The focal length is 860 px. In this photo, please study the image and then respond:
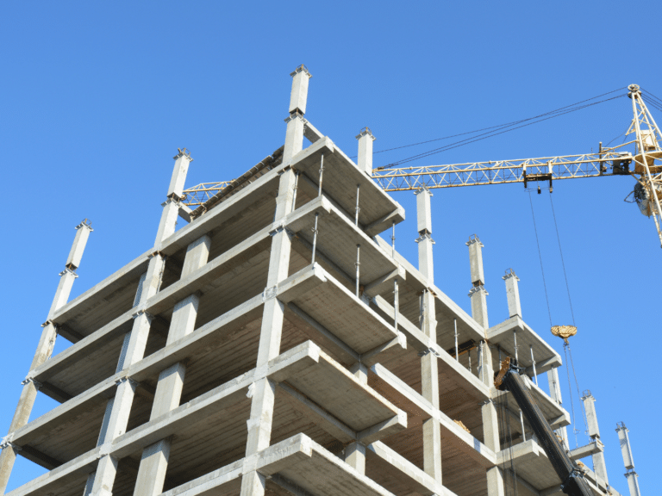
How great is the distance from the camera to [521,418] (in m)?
42.3

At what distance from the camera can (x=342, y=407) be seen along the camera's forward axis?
3209 cm

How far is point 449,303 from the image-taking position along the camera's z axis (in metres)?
43.7

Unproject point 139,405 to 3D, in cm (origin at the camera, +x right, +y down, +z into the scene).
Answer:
(-877, 720, 3982)

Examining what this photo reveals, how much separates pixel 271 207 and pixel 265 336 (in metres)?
9.25

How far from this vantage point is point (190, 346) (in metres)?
35.3

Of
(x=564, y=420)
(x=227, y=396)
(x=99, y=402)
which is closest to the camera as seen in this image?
(x=227, y=396)

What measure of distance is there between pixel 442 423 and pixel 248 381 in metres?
10.3

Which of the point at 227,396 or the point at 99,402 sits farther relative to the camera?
the point at 99,402

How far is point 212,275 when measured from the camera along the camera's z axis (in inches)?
1480

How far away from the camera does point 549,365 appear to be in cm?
4669

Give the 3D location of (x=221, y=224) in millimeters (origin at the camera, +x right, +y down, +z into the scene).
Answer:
(-5127, -1106, 40534)

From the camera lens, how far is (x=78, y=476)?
36.1 m

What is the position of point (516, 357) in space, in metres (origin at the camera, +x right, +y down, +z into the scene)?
(9.78, 5.79, 45.31)

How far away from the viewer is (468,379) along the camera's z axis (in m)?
41.6

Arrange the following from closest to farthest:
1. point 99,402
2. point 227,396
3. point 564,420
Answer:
point 227,396 → point 99,402 → point 564,420

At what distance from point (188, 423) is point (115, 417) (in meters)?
4.71

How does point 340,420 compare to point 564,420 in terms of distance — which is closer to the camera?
point 340,420

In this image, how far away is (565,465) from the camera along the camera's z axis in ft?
122

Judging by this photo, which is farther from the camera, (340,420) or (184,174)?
(184,174)

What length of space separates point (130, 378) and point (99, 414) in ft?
11.7

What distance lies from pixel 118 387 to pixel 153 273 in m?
6.28

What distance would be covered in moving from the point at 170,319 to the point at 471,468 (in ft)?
51.4
